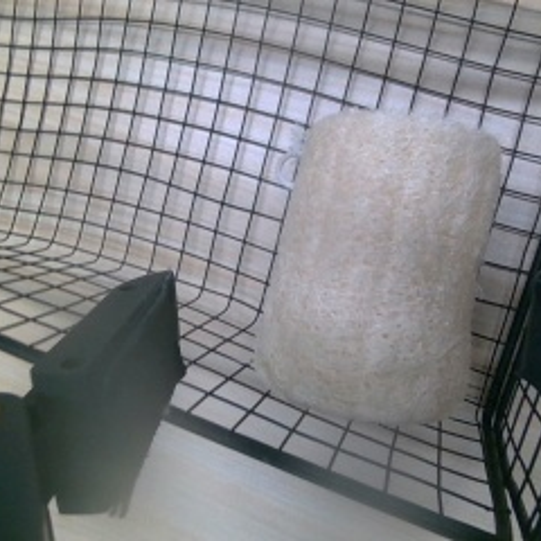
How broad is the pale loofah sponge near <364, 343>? Approximately 5.3 centimetres
